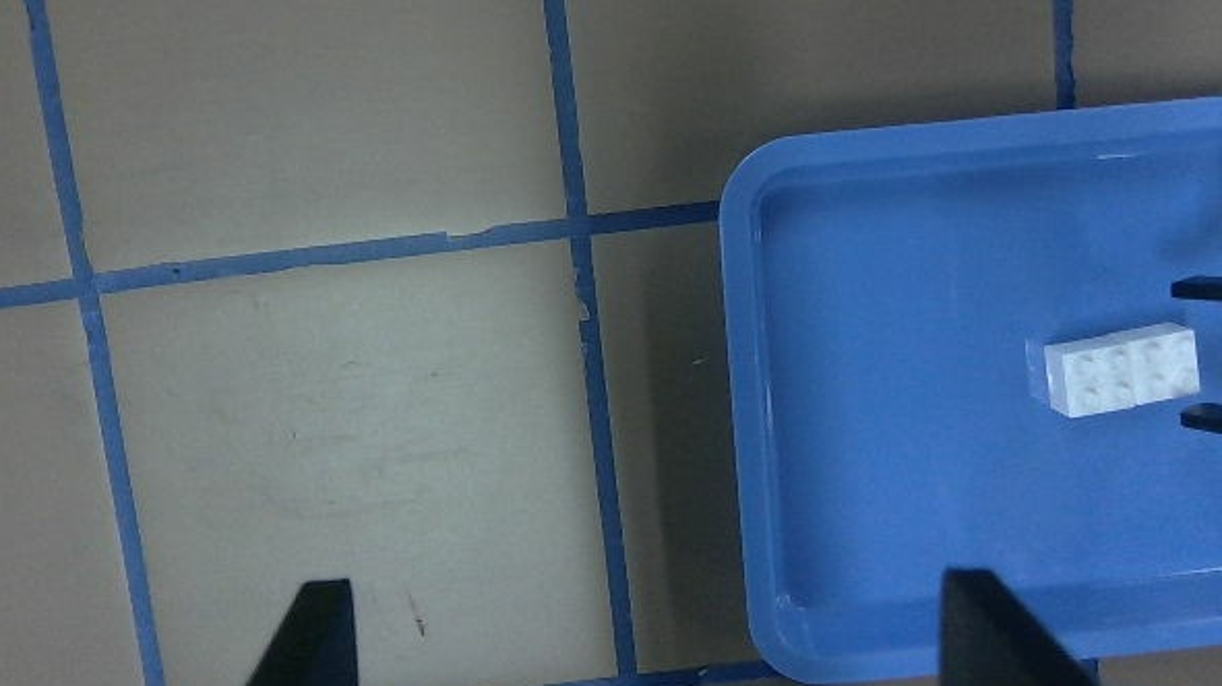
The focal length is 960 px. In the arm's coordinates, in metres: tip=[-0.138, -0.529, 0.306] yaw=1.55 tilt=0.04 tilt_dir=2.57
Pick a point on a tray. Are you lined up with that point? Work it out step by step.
Tray: at (873, 434)
Going straight down, the gripper lands at: (581, 321)
Error right in the image ~ 0.144 m
Error up in the image ~ -0.061 m
Image right, in the arm's axes = (cos(yaw), sin(yaw)) = (cos(1.55), sin(1.55)) = (0.021, 1.000)
Image up, in the arm's axes = (-sin(yaw), cos(yaw)) = (-1.000, 0.021)
Move = error right * image right + error up * image up = 0.144 * (0.021, 1.000) + (-0.061) * (-1.000, 0.021) = (0.064, 0.143) m
New position = tip + move = (-0.138, -0.529) + (0.064, 0.143) = (-0.074, -0.386) m
Distance to move = sqrt(0.064**2 + 0.143**2) = 0.157 m
Lined up (within 0.02 m)? 0.157 >= 0.02, so no
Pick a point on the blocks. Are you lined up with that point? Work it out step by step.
Blocks: at (1123, 368)
Going straight down, the gripper lands at: (581, 321)
Error right in the image ~ 0.259 m
Error up in the image ~ -0.027 m
Image right, in the arm's axes = (cos(yaw), sin(yaw)) = (cos(1.55), sin(1.55)) = (0.021, 1.000)
Image up, in the arm's axes = (-sin(yaw), cos(yaw)) = (-1.000, 0.021)
Move = error right * image right + error up * image up = 0.259 * (0.021, 1.000) + (-0.027) * (-1.000, 0.021) = (0.032, 0.258) m
New position = tip + move = (-0.138, -0.529) + (0.032, 0.258) = (-0.106, -0.271) m
Distance to move = sqrt(0.032**2 + 0.258**2) = 0.260 m
Lined up (within 0.02 m)? 0.260 >= 0.02, so no
